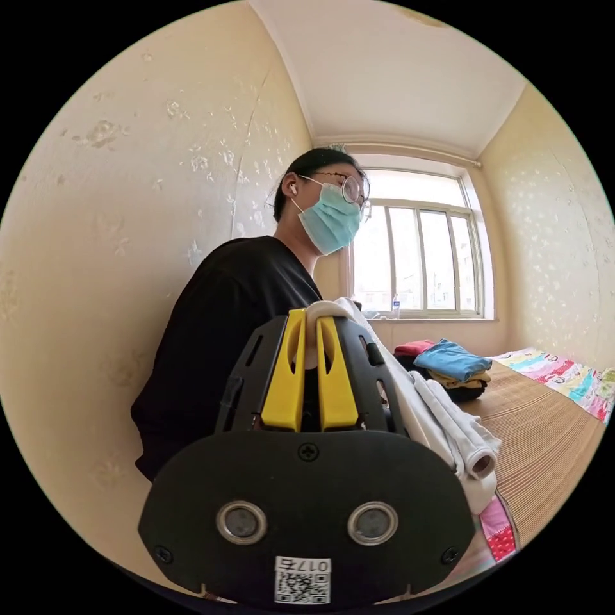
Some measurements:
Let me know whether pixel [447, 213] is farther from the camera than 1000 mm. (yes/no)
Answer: Yes.
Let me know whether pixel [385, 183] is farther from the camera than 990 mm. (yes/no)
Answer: Yes.
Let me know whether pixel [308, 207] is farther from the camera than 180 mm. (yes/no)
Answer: Yes.
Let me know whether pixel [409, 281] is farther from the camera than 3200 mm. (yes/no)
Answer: No.
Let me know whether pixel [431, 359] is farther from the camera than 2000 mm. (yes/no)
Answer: No.
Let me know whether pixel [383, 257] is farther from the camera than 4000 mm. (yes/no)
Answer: No.
